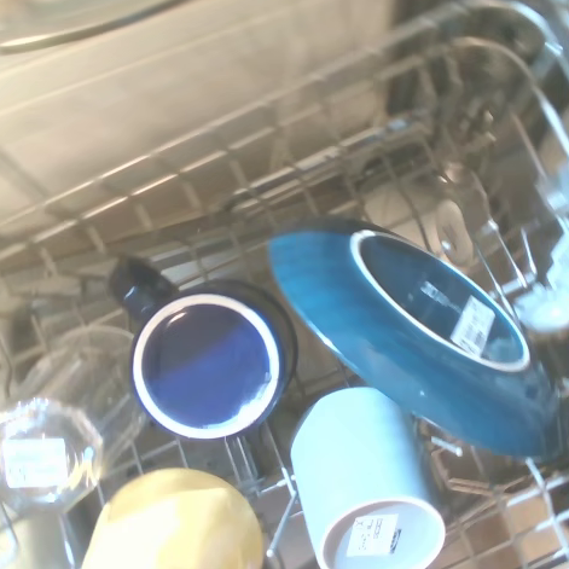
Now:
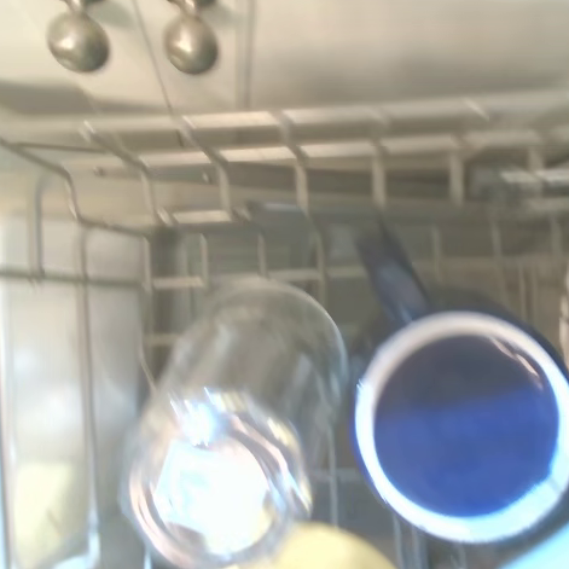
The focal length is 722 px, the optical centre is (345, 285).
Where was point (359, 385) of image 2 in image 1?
[133, 371]
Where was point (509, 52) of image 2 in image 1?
[215, 101]
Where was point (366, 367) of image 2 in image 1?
[133, 358]
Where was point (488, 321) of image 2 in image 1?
[197, 297]
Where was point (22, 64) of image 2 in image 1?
out of view
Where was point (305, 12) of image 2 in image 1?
[38, 140]
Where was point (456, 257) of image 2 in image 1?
hidden
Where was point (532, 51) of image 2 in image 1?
[230, 94]
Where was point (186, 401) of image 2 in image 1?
[8, 422]
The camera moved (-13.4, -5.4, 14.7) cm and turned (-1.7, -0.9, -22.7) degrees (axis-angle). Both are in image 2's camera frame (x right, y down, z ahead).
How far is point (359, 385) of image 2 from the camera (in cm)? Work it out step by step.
Match in image 1: (133, 371)
Lens distortion: small
Without the rotation = (133, 371) rotated by (1.7, 0.9, 22.7) degrees = (133, 264)
Parallax in x = 133 - 359 = -226 px
Pixels from centre = 133 - 345 = -212 px
Depth = (focal length * move right - pixels from centre * move ahead) / parallax = (722 * (-13.4) - (-212) * 14.7) / (-226) = (-9674.8 - (-3116.4)) / (-226) = -6558.4 / (-226) = 29.0 cm
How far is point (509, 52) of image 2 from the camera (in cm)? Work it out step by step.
Match in image 1: (215, 101)
Lens distortion: small
Without the rotation = (215, 101) rotated by (1.7, 0.9, 22.7) degrees = (311, 45)
Parallax in x = 311 - 509 = -198 px
Pixels from centre = 311 - 345 = -34 px
Depth = (focal length * move right - pixels from centre * move ahead) / parallax = (722 * (-13.4) - (-34) * 14.7) / (-198) = (-9674.8 - (-499.8)) / (-198) = -9175 / (-198) = 46.3 cm
